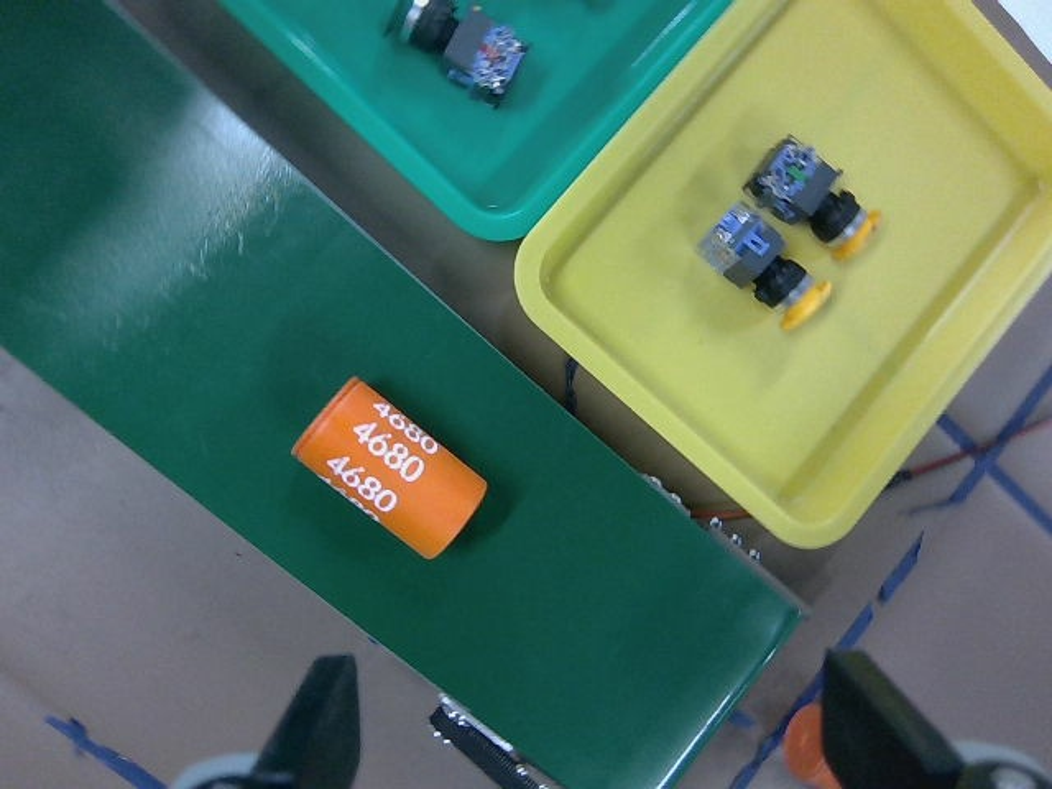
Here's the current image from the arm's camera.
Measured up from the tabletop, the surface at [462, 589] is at 7.1 centimeters.
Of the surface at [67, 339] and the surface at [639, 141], the surface at [639, 141] is lower.
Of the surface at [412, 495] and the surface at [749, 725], the surface at [412, 495] is higher.
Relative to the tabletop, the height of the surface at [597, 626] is 7.1 centimeters.
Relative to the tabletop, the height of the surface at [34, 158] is 7.3 centimeters.
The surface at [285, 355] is 7.1 centimeters above the tabletop.
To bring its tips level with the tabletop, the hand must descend 29.7 centimeters.
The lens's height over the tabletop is 45.1 centimeters.
